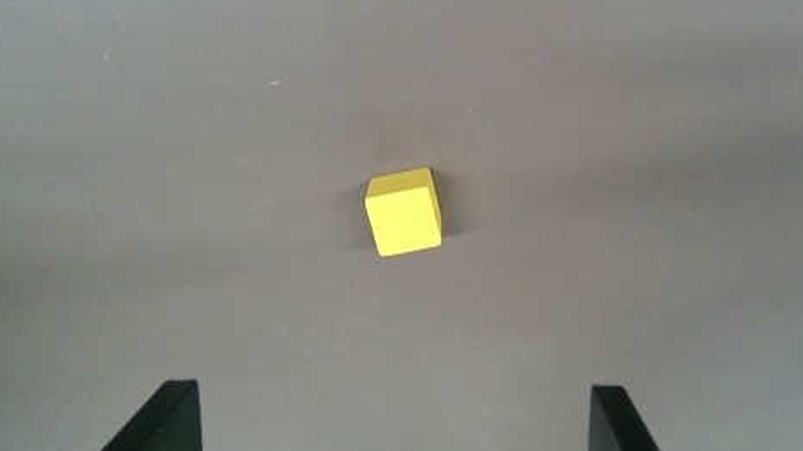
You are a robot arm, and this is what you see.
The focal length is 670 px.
<question>Suppose you drive the end effector forward by 20 cm. Would you still come up short of the matte yellow block? Reply YES or NO.</question>
<answer>YES</answer>
<question>Would the tool's pointing direction hit within 1 cm of the matte yellow block? Reply YES or NO.</question>
<answer>NO</answer>
